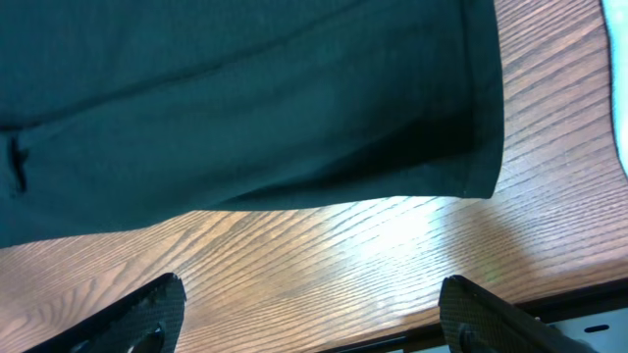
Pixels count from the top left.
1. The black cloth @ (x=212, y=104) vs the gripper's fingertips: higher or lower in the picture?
higher
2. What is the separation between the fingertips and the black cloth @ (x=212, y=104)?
approximately 200mm
